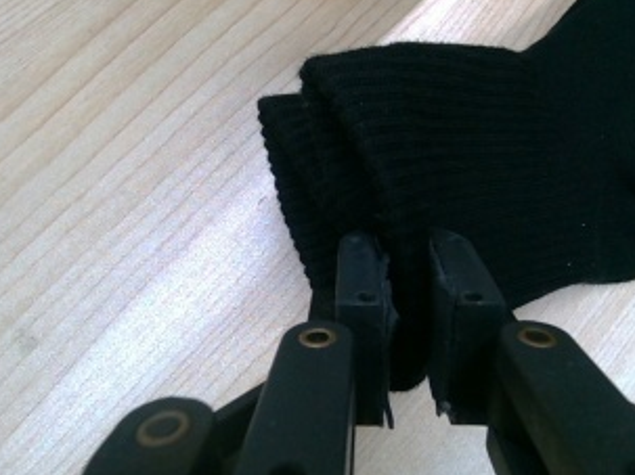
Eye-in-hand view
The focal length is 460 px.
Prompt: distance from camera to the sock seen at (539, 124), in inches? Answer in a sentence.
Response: The distance between the lens and the sock seen at (539, 124) is 6.1 inches.

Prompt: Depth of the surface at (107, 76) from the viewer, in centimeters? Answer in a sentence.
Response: The estimated depth of the surface at (107, 76) from the camera is 16.5 centimeters.

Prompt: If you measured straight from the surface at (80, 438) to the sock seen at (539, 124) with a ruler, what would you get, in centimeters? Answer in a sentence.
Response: Between the surface at (80, 438) and the sock seen at (539, 124), the distance is 18.4 centimeters.

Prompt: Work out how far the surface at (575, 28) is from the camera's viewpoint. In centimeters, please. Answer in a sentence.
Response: Relative to the camera, the surface at (575, 28) sits at a depth of 16.6 centimeters.

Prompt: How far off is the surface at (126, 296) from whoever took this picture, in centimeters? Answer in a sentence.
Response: From the lens, the surface at (126, 296) is about 15.5 centimeters away.

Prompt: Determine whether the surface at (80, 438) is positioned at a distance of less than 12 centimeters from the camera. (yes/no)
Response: no

